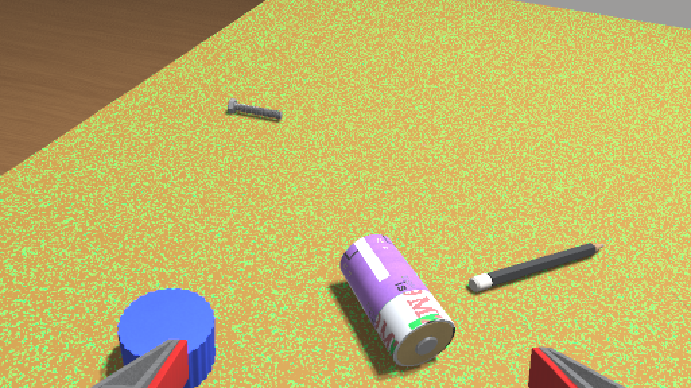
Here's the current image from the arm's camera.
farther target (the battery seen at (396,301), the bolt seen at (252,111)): The bolt.
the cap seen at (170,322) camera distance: 155 mm.
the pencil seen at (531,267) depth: 236 mm.
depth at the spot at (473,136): 371 mm.
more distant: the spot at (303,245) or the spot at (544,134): The spot at (544,134).
